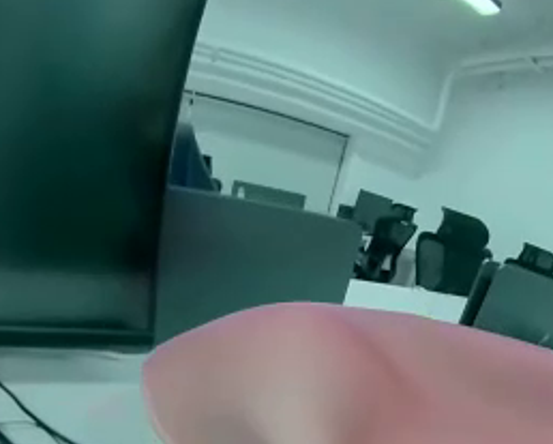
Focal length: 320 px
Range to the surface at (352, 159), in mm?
About 3762 mm
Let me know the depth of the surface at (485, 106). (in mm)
About 3111 mm
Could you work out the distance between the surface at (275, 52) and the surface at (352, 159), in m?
About 1.400 m
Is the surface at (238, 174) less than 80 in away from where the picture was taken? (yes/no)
No
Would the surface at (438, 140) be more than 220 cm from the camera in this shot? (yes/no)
Yes
